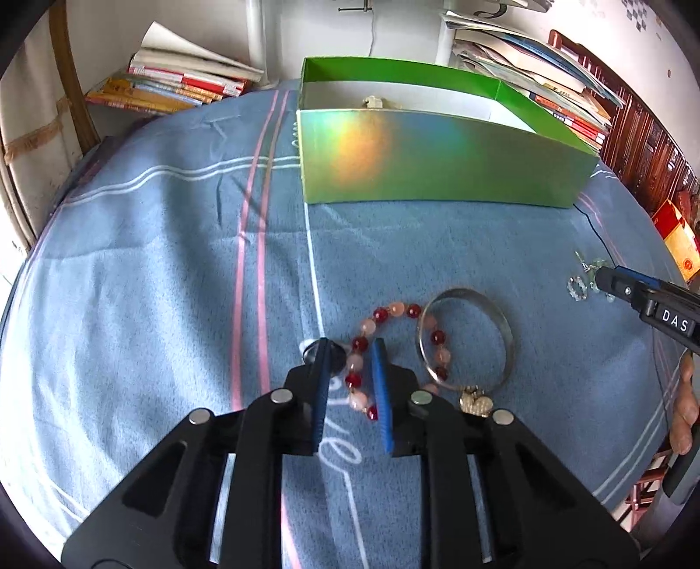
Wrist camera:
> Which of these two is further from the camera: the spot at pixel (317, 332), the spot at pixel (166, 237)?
The spot at pixel (166, 237)
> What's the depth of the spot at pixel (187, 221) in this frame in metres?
0.177 m
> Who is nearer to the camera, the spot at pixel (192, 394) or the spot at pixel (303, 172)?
The spot at pixel (192, 394)
